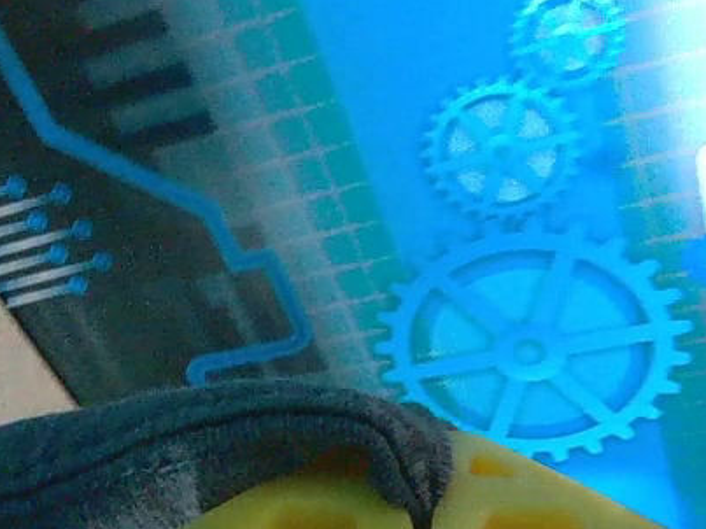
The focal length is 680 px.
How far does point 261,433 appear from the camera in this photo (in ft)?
0.277

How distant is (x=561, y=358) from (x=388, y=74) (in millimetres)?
309

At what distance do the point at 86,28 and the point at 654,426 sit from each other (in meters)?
0.618

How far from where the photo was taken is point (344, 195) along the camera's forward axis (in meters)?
0.580

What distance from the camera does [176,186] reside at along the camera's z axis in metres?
0.608

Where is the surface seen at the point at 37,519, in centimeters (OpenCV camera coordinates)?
(-4.1, 3.3, 9.4)

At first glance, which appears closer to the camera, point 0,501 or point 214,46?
point 0,501

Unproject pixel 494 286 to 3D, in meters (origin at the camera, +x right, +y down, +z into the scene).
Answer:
(0.126, 0.019, 0.601)

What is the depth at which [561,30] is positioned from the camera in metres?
0.468

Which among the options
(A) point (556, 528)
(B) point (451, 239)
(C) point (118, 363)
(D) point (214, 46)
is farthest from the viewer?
(C) point (118, 363)

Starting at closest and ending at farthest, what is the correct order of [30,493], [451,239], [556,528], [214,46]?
1. [556,528]
2. [30,493]
3. [214,46]
4. [451,239]

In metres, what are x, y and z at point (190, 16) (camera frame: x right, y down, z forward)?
(-0.124, -0.189, 0.521)

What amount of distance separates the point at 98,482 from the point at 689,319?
58.5 centimetres

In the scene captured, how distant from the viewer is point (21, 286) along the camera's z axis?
705mm

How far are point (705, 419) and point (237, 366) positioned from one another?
461 millimetres

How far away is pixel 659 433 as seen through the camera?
2.144 ft

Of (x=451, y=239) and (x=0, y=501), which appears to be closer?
(x=0, y=501)

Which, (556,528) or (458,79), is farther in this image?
(458,79)

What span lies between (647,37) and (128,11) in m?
0.389

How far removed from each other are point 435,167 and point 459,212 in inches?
1.81

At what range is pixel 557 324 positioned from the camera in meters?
0.609

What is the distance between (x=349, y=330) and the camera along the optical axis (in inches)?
25.97

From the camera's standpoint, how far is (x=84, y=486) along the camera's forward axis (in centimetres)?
9.1
